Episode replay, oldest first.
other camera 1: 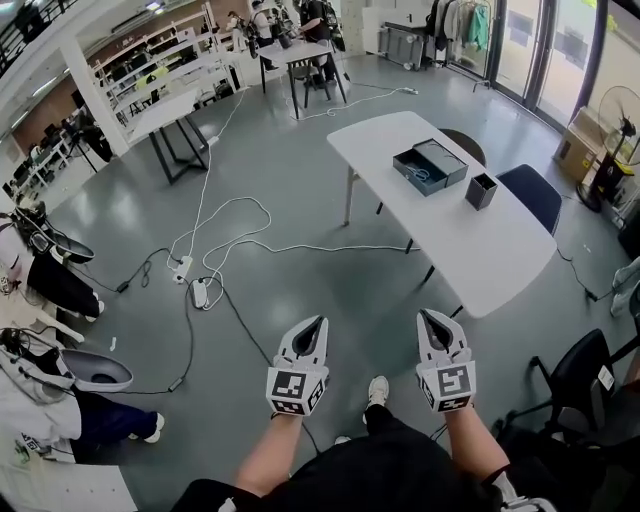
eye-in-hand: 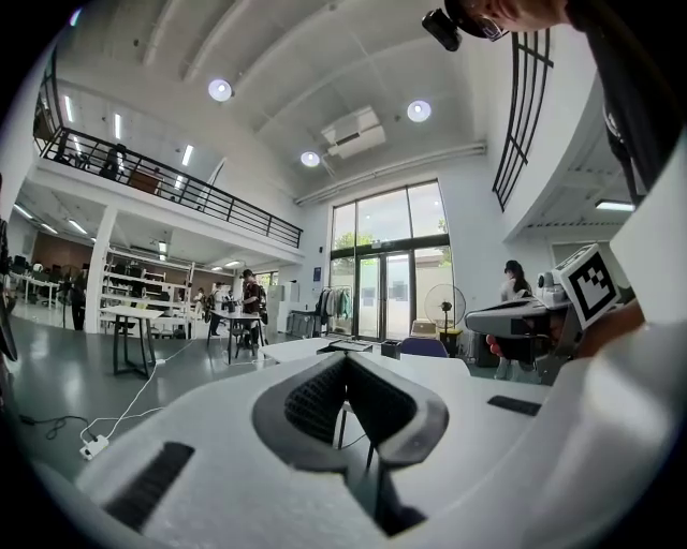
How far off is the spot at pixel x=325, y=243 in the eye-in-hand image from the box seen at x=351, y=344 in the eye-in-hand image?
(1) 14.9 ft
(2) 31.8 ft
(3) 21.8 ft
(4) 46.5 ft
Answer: (1)
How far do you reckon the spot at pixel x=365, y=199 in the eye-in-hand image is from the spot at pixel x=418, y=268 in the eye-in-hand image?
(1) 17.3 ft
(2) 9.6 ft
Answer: (2)
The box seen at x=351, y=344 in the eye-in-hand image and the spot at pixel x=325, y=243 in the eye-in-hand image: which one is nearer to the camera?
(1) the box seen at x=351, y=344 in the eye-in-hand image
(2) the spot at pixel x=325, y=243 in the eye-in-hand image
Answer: (1)
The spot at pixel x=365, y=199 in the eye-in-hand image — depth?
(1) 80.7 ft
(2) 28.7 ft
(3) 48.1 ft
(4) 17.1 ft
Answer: (4)
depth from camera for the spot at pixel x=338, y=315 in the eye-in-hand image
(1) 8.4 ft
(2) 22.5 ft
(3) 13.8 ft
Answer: (3)
